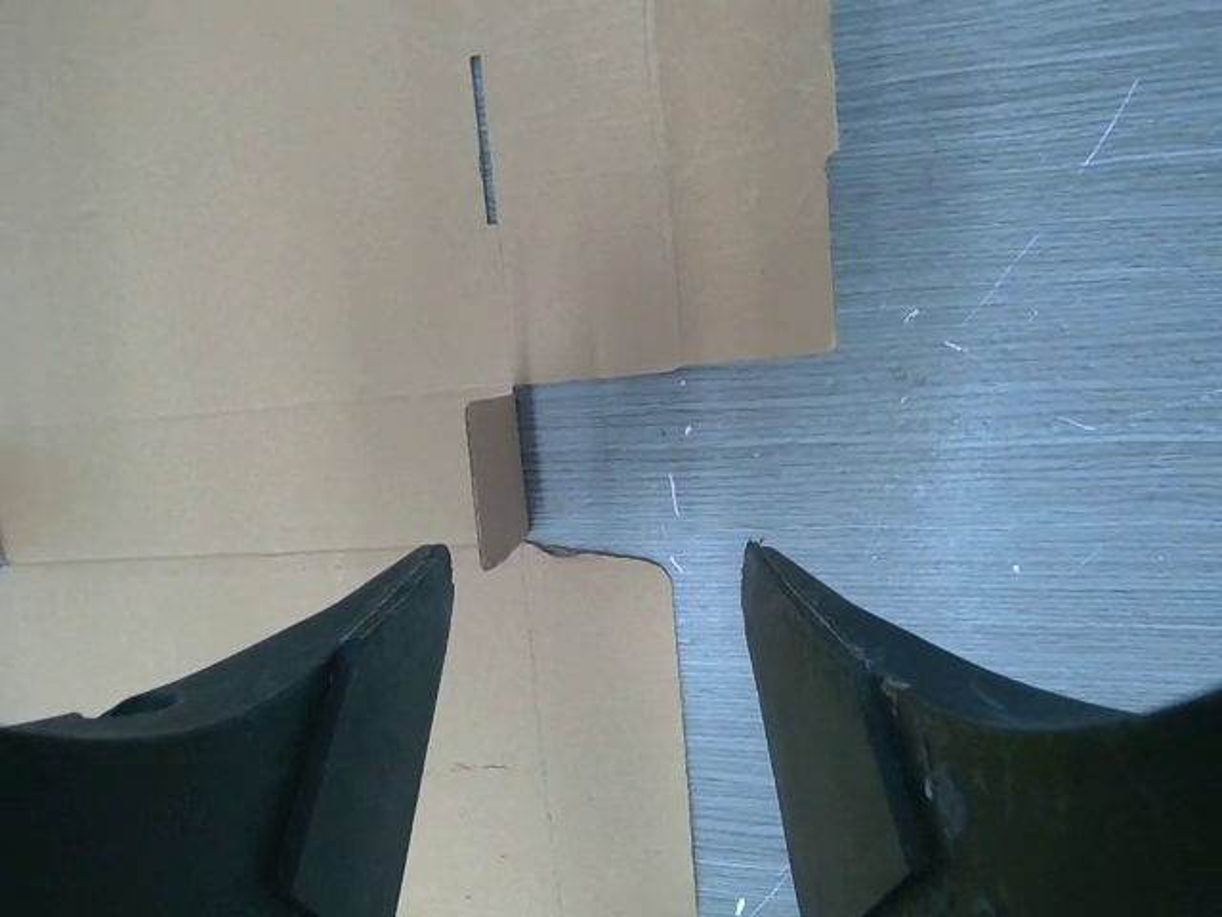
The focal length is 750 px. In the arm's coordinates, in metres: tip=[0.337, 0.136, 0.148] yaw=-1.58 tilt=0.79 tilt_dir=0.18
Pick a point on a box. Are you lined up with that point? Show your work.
Box: pixel (308, 228)
Where the gripper would land if lowered vertically: (666, 479)
Offset right in the image ≈ -0.141 m
Offset up in the image ≈ 0.097 m
Image right, in the arm's axes = (cos(yaw), sin(yaw)) = (cos(-1.58), sin(-1.58)) = (-0.009, -1.000)
Image up, in the arm's axes = (-sin(yaw), cos(yaw)) = (1.000, -0.009)
Move = offset right · image right + offset up · image up = -0.141 · (-0.009, -1.000) + 0.097 · (1.000, -0.009) = (0.098, 0.140) m
Target = tip + move = (0.337, 0.136) + (0.098, 0.140) = (0.435, 0.276) m
Distance to move = √(0.098² + 0.140²) = 0.171 m
Lined up (within 0.02 m)? 0.171 ≥ 0.02, so no
